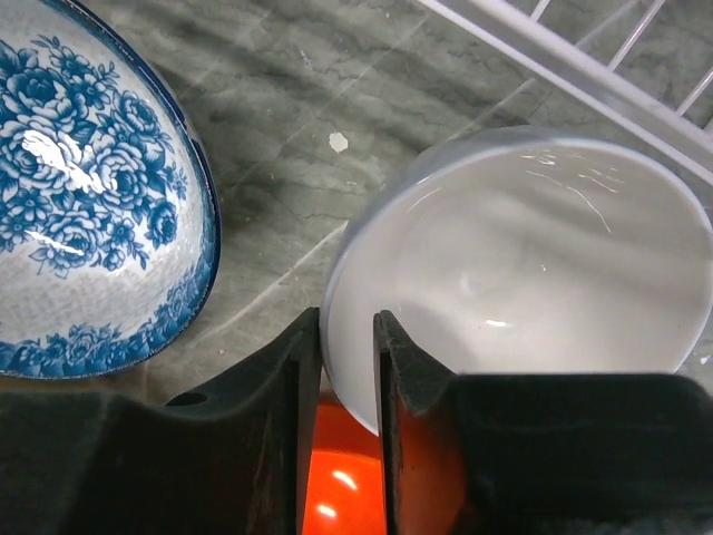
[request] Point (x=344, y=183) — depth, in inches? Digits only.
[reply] 6.8
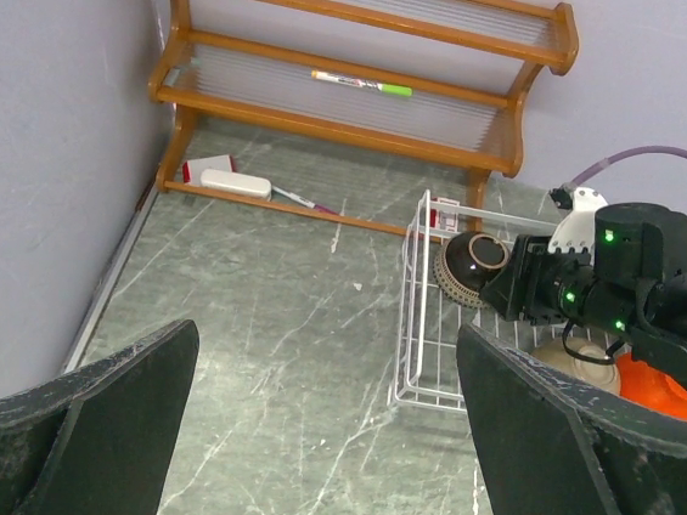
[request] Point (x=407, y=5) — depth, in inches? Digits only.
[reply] 22.9
